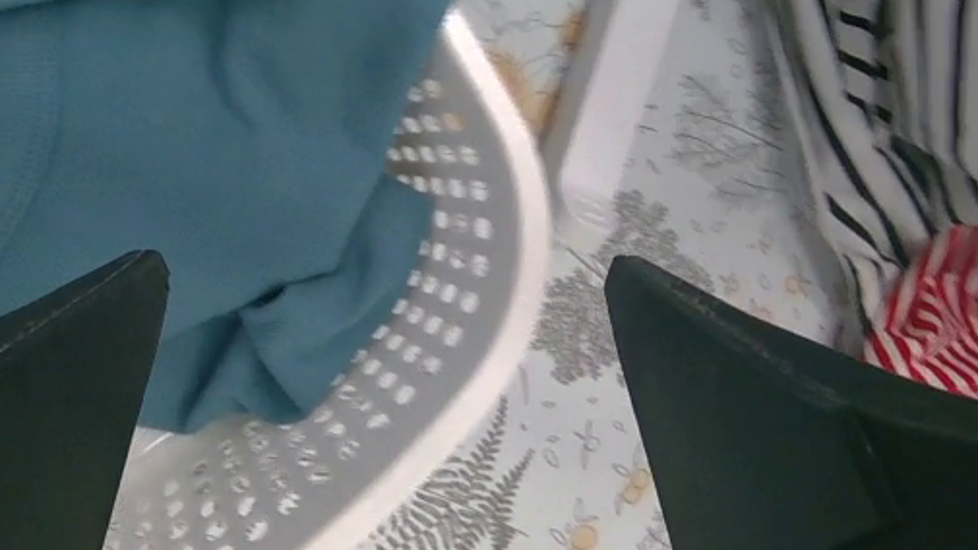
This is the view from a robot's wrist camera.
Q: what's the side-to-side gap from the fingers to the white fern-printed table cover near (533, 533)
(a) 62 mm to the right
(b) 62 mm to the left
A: a
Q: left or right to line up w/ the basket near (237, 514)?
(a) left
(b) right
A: a
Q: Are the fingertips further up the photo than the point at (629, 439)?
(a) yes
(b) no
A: a
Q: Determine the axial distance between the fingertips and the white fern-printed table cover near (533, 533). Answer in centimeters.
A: 1.0 cm
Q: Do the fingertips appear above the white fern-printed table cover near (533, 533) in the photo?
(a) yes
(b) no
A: a
